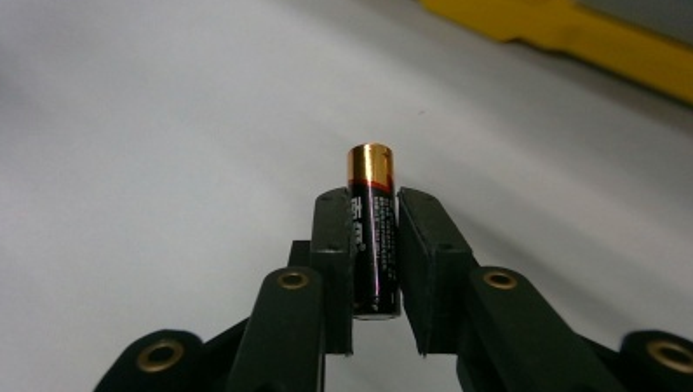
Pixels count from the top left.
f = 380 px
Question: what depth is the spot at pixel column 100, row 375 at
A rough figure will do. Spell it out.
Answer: Thirteen centimetres.

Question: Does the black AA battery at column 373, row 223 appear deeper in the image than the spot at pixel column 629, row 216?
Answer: No.

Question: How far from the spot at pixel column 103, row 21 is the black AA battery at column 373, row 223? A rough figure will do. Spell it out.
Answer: Twenty-three centimetres.

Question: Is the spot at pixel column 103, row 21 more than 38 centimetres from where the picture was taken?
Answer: No.

